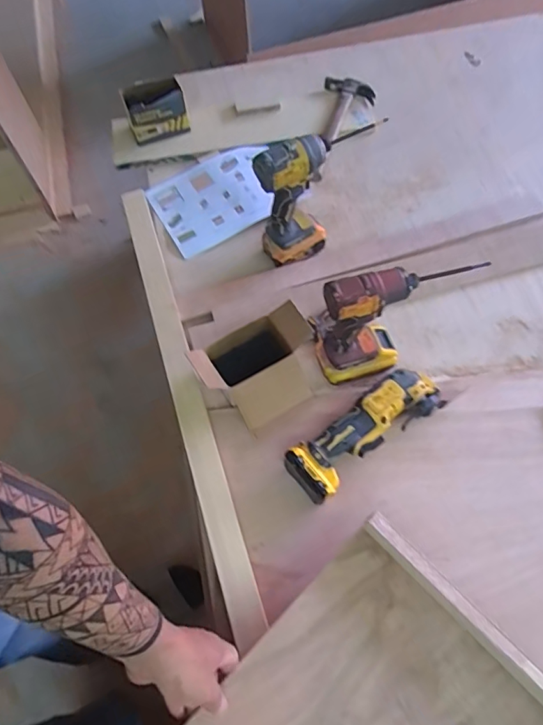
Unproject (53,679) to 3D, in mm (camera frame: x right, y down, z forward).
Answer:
(-469, 682, 1028)

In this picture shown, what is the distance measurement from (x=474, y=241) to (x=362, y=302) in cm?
41.5

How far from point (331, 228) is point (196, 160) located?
0.358 meters

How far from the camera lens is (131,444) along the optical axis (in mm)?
1279

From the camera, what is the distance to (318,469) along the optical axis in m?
0.681

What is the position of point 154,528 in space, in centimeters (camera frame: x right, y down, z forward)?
(-28.4, 40.4, 116.6)

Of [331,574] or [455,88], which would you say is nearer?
[331,574]

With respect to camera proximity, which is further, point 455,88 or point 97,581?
point 455,88

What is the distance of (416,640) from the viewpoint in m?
0.574

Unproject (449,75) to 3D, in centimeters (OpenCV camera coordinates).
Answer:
(43.9, -70.8, 118.0)

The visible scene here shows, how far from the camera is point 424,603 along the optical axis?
58.7 cm

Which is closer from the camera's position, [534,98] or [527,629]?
[527,629]

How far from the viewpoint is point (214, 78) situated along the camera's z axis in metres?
1.251

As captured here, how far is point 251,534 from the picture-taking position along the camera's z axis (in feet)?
2.305

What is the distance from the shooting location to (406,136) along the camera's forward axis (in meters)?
1.090

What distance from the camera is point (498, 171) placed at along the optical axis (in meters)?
1.025

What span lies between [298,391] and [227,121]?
72.2 centimetres

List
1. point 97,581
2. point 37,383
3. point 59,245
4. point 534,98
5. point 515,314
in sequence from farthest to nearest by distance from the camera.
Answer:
1. point 59,245
2. point 37,383
3. point 534,98
4. point 515,314
5. point 97,581

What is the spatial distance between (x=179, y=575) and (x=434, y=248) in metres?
0.915

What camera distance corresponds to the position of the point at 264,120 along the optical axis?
1.147 meters

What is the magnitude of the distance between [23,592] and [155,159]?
3.189 feet

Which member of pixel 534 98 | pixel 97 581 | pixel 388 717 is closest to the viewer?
pixel 97 581

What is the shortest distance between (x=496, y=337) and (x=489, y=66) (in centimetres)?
79.6
